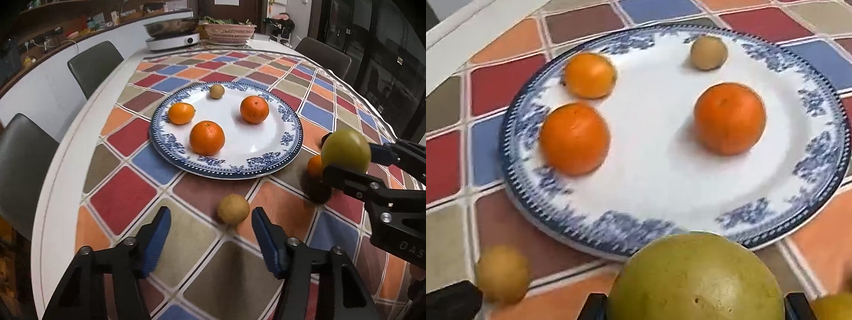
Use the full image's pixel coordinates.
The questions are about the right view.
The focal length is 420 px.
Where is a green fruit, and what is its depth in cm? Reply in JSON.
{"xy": [695, 318], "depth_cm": 9.0}
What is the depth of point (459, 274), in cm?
18.9
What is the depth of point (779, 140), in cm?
24.8
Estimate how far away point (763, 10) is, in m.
0.377
